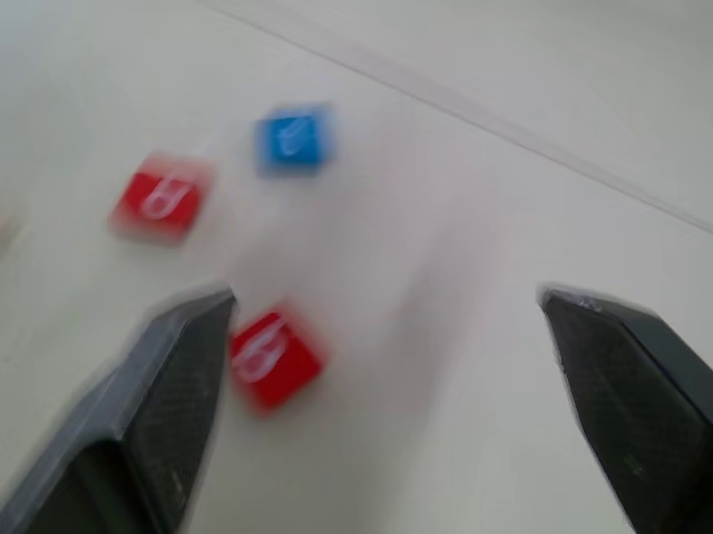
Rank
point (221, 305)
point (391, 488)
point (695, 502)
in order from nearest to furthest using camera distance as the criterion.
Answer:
point (695, 502) < point (221, 305) < point (391, 488)

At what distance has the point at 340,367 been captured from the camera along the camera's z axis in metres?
0.16

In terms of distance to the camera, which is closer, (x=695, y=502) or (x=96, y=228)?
(x=695, y=502)

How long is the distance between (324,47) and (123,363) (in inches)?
8.67

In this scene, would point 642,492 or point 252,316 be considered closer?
point 642,492

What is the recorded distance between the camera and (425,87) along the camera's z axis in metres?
0.23

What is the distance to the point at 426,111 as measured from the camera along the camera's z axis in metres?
0.22

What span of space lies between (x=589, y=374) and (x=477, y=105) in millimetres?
183

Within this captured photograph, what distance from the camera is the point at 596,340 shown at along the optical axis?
0.08 m

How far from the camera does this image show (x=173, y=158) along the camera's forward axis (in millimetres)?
195

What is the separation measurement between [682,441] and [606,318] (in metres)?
0.02

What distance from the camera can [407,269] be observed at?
179 millimetres

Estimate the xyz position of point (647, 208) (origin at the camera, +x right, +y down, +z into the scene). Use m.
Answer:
(0.142, -0.028, 0.207)

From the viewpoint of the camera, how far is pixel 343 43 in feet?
0.79

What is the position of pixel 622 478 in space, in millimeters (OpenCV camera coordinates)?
(45, 35, 71)

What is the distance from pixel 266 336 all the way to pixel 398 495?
2.76 inches

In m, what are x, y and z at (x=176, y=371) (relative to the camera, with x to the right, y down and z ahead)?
(-0.027, 0.016, 0.067)

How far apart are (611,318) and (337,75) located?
0.647 ft

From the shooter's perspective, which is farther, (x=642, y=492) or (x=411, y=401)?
(x=411, y=401)

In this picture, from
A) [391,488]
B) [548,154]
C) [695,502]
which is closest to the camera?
[695,502]

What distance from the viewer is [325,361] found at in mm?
163

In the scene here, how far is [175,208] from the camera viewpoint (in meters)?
0.18
